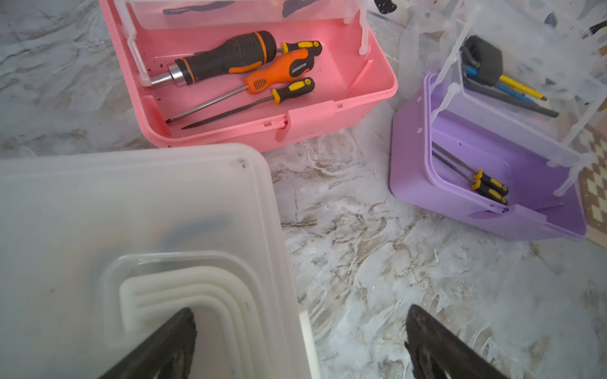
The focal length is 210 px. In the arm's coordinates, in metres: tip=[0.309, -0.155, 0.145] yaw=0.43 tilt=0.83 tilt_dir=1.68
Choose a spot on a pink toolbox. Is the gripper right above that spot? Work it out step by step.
Pink toolbox: at (319, 107)
Going straight down, the gripper lands at: (257, 291)
Error right in the picture ≈ 0.034 m
Error up in the picture ≈ 0.149 m
Picture right, in the arm's axes = (cos(yaw), sin(yaw)) = (cos(0.43), sin(0.43)) = (0.909, 0.417)
Picture up, in the arm's axes = (-sin(yaw), cos(yaw)) = (-0.417, 0.909)
Move = error right * picture right + error up * picture up = 0.034 * (0.909, 0.417) + 0.149 * (-0.417, 0.909) = (-0.031, 0.150) m
New position = tip + move = (0.309, -0.155) + (-0.031, 0.150) = (0.278, -0.005) m
Distance to move = sqrt((-0.031)^2 + 0.150^2) = 0.153 m
Lined up (within 0.02 m)? 0.153 >= 0.02, so no
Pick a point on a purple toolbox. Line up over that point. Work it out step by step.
Purple toolbox: at (538, 215)
Going straight down, the gripper lands at: (257, 291)
Error right in the picture ≈ 0.301 m
Error up in the picture ≈ 0.073 m
Picture right, in the arm's axes = (cos(yaw), sin(yaw)) = (cos(0.43), sin(0.43)) = (0.909, 0.417)
Picture up, in the arm's axes = (-sin(yaw), cos(yaw)) = (-0.417, 0.909)
Move = error right * picture right + error up * picture up = 0.301 * (0.909, 0.417) + 0.073 * (-0.417, 0.909) = (0.243, 0.192) m
New position = tip + move = (0.309, -0.155) + (0.243, 0.192) = (0.552, 0.037) m
Distance to move = sqrt(0.243^2 + 0.192^2) = 0.310 m
Lined up to begin with (within 0.02 m)? 0.310 >= 0.02, so no
